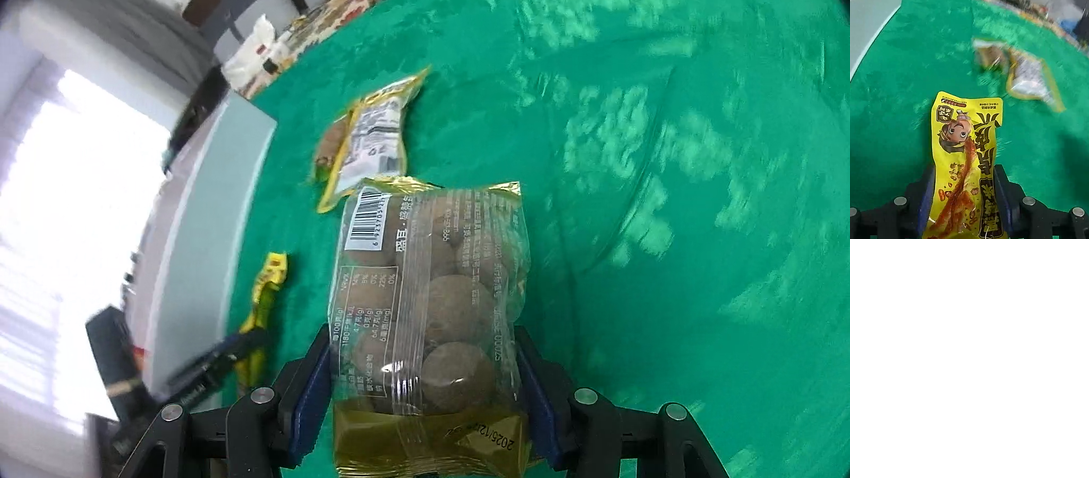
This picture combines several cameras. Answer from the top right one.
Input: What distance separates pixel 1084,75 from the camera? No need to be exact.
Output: Roughly 44 cm from the viewpoint.
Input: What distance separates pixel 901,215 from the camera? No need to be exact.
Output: Roughly 7 cm from the viewpoint.
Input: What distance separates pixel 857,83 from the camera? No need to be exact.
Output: Roughly 17 cm from the viewpoint.
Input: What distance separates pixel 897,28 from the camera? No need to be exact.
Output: Roughly 25 cm from the viewpoint.
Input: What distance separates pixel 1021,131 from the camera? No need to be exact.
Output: Roughly 21 cm from the viewpoint.
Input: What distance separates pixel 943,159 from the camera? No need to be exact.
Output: Roughly 14 cm from the viewpoint.
